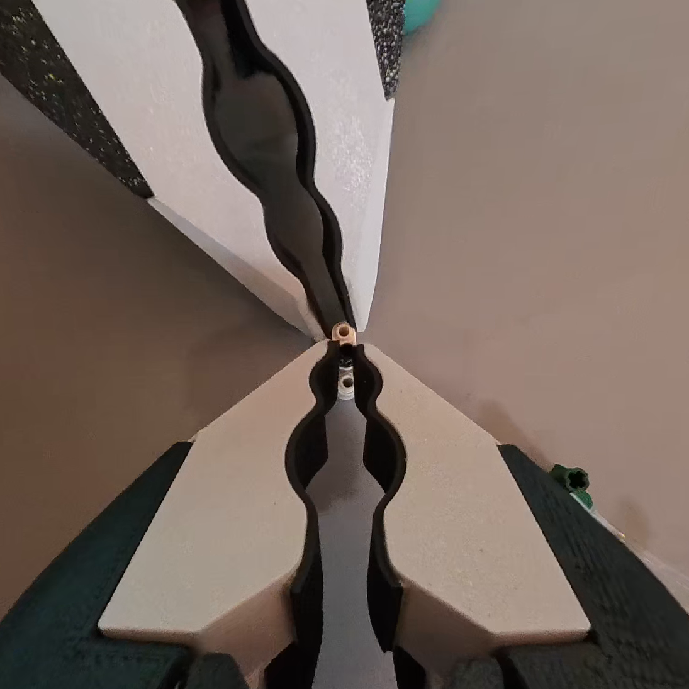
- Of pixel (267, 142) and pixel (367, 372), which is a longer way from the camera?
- pixel (267, 142)
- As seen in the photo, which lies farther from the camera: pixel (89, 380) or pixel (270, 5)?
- pixel (89, 380)
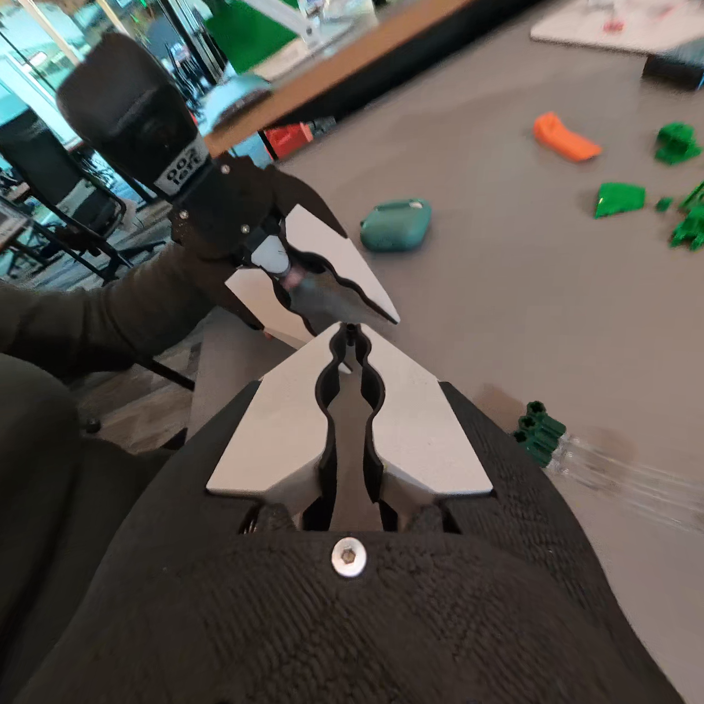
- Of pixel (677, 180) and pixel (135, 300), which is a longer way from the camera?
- pixel (135, 300)
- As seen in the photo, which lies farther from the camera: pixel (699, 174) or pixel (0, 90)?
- pixel (0, 90)
